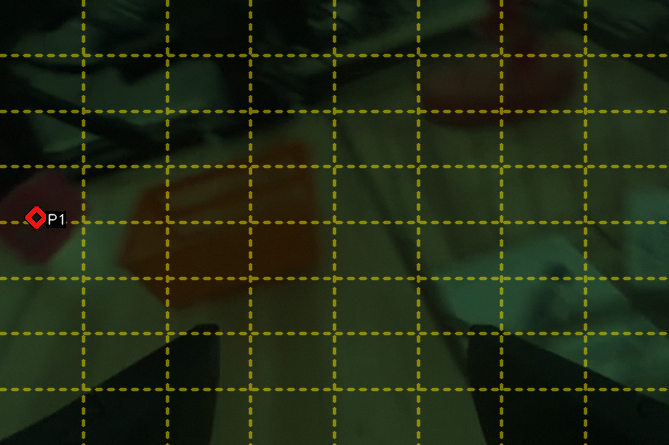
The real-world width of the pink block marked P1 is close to 44 mm.
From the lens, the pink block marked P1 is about 262 mm away.
